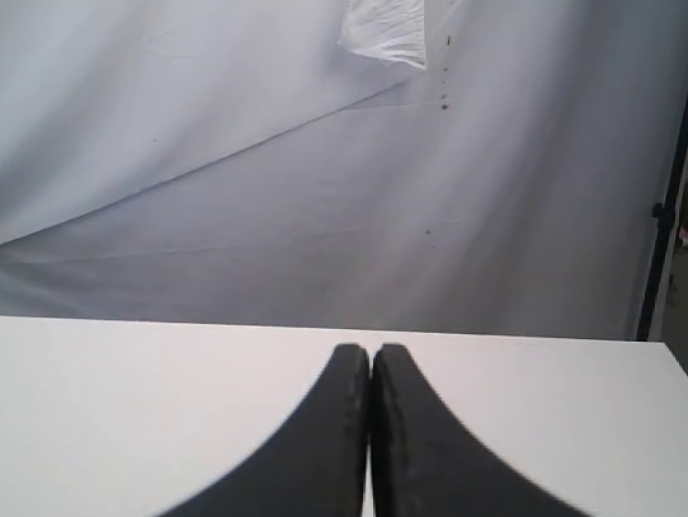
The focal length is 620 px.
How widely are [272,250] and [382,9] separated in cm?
49.3

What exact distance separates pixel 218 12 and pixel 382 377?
42.17 inches

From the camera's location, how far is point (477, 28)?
3.489 ft

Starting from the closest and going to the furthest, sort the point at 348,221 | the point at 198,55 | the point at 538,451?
the point at 538,451 → the point at 198,55 → the point at 348,221

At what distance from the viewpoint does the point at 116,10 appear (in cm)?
106.0

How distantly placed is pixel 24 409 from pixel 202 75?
689 millimetres

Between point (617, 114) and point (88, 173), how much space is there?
972 millimetres

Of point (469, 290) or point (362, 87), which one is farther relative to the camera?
point (469, 290)

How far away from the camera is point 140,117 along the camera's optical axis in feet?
3.70

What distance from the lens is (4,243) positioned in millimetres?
1238

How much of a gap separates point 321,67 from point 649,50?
1.867 feet

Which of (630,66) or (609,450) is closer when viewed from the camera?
(609,450)

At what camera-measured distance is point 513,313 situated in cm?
128.2

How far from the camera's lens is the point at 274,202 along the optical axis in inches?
47.03

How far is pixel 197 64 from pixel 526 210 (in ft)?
2.16

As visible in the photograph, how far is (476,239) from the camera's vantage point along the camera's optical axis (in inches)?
48.01

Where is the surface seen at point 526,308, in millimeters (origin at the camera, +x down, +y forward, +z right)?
(102, 1278, 374)

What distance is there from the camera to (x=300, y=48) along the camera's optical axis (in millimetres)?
1077

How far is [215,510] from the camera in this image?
0.205ft

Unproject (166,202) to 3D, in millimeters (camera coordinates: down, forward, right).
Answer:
(-106, 1196, -335)

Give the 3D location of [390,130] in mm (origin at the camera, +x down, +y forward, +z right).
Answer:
(-234, 1134, 85)

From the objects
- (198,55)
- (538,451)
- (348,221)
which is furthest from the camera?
(348,221)

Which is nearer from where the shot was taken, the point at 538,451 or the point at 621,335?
the point at 538,451
